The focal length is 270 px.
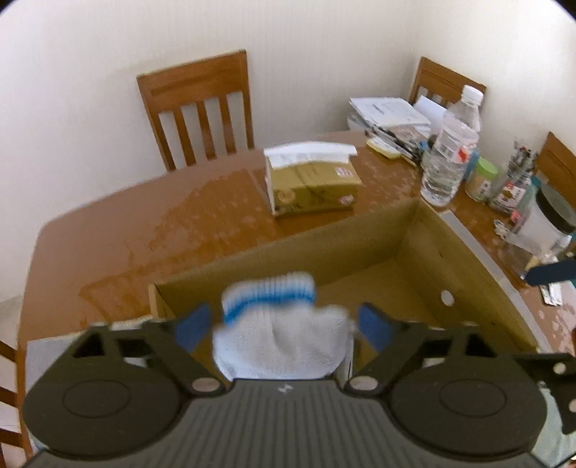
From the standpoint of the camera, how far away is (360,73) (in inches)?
39.17

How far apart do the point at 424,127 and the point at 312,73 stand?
0.496 m

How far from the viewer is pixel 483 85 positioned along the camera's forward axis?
0.719 m

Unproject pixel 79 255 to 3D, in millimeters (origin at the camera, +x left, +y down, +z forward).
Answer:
(341, 23, 351)

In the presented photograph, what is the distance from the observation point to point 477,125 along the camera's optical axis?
0.968 feet

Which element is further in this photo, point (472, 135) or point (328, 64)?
point (328, 64)

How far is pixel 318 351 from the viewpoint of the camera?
11.8 cm

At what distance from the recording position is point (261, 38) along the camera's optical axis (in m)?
0.750

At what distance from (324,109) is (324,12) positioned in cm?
44.7

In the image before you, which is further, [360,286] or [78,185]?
[78,185]

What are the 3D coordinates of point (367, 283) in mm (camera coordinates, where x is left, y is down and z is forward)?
(-104, 53, 319)

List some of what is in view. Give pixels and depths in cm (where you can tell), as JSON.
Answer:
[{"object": "open cardboard box", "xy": [324, 248], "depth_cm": 25.8}, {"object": "brown table", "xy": [144, 223], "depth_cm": 39.5}, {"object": "water bottle", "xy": [450, 148]}, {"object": "tissue box", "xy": [313, 184], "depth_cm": 36.2}, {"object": "black-lidded jar", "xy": [551, 220]}]

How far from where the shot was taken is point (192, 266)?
341 millimetres

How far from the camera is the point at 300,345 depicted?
0.118 m

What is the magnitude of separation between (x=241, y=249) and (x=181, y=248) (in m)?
0.087

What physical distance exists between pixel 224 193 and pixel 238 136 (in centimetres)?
63.7

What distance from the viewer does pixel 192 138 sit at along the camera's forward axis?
2.945 ft

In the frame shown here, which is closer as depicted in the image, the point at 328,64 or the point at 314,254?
the point at 314,254
